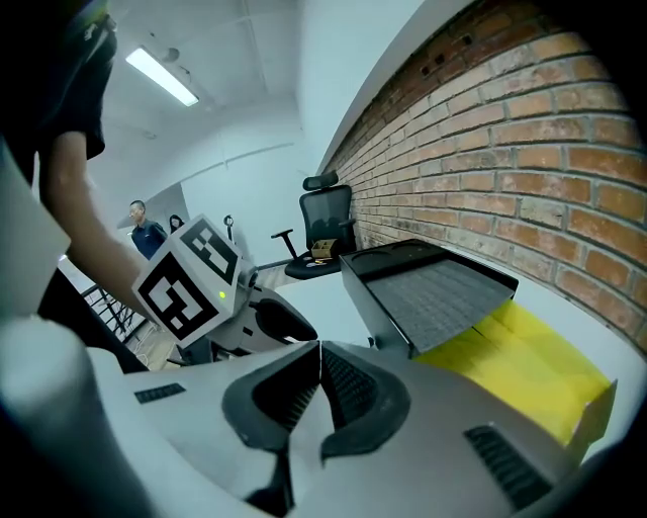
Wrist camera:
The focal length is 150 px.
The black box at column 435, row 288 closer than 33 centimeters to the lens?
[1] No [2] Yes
[2]
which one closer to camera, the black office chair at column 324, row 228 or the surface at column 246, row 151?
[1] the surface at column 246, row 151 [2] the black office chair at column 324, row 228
[2]
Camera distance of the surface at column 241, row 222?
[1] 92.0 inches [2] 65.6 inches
[1]
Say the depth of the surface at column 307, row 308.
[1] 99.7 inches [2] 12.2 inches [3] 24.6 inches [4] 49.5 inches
[2]
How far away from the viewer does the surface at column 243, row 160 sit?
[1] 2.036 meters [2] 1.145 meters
[1]
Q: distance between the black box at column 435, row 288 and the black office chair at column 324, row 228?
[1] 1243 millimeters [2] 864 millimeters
[1]
